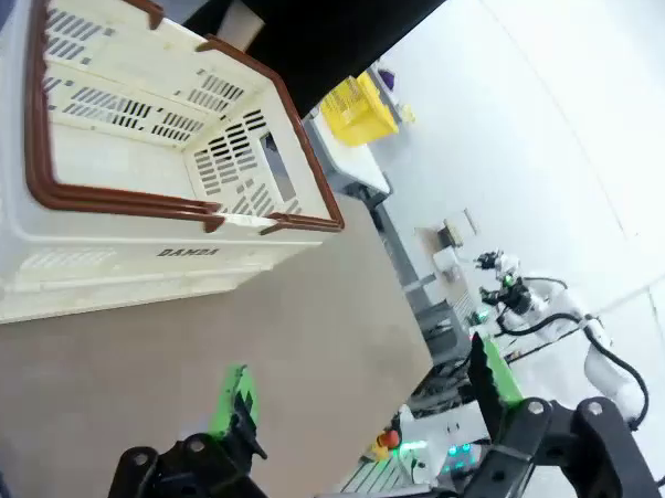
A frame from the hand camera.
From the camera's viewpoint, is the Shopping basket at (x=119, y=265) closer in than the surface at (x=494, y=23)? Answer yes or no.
Yes
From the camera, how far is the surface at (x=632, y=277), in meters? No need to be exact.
Estimated at 3.62 meters.
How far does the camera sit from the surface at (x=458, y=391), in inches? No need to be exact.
Close to 108 inches.
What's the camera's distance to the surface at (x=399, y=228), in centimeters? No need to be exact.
Looks like 491 centimeters.
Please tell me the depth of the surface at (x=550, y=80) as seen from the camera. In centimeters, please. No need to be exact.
The camera is 387 centimeters from the surface at (x=550, y=80).
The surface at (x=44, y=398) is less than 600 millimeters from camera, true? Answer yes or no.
Yes
